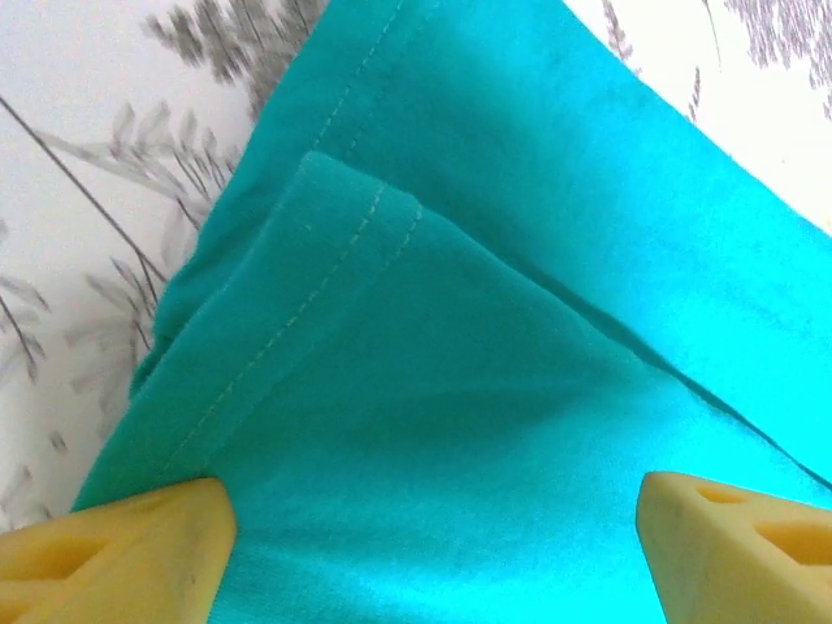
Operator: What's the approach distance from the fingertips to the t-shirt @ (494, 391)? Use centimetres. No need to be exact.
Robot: 3 cm
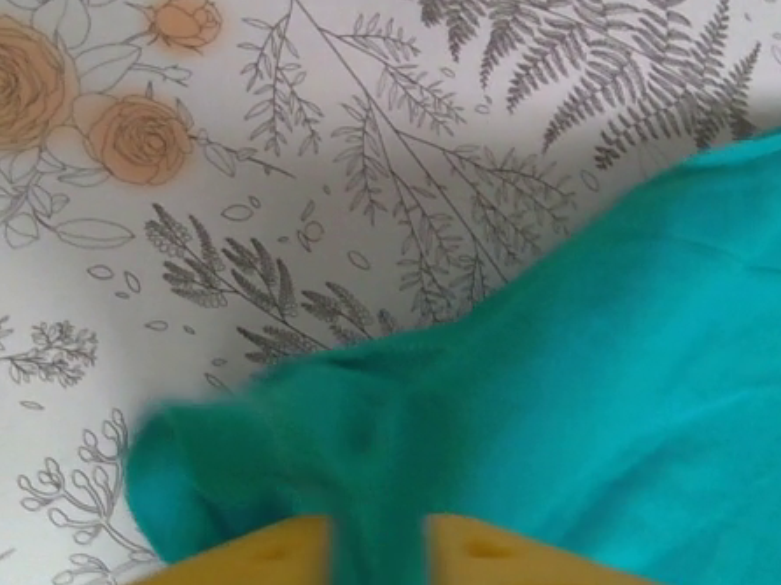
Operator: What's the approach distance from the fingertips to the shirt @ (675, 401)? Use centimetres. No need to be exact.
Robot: 11 cm
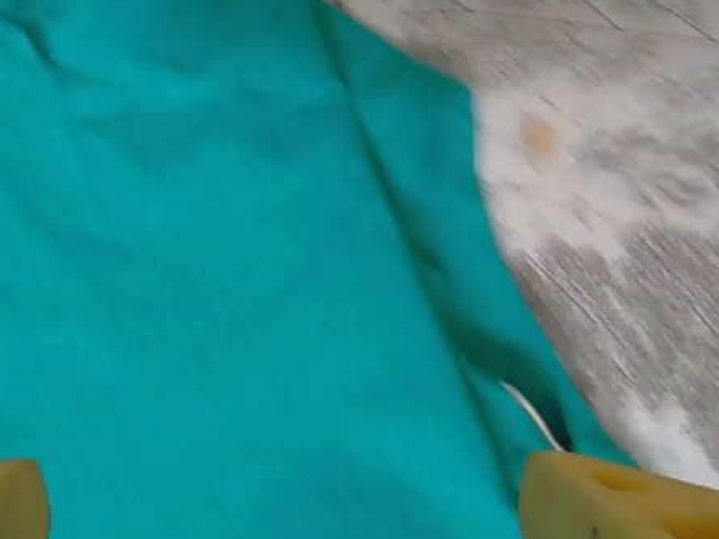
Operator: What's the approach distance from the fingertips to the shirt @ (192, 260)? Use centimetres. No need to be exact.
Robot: 16 cm
